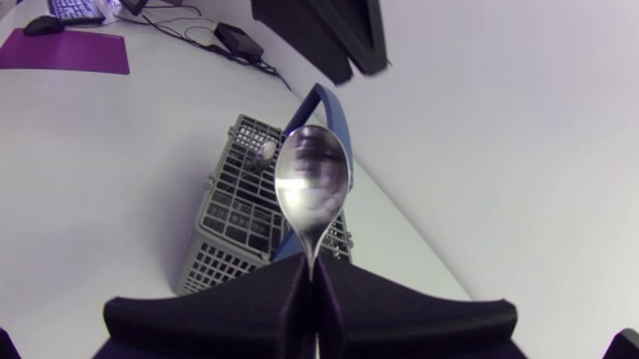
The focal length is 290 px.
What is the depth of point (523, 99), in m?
0.506
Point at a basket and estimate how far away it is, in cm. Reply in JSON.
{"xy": [242, 227], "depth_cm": 22.9}
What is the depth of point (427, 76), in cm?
65.8
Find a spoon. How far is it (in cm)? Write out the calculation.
Position in the image: (314, 163)
Edges: (278, 200), (343, 200)
Apparent span = 343 - 278 = 65 px
Actual span ~ 2.4 cm
Distance = focal length * actual span / apparent span = 290 * 2.4 / 65 = 10.7 cm
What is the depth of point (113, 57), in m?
0.511
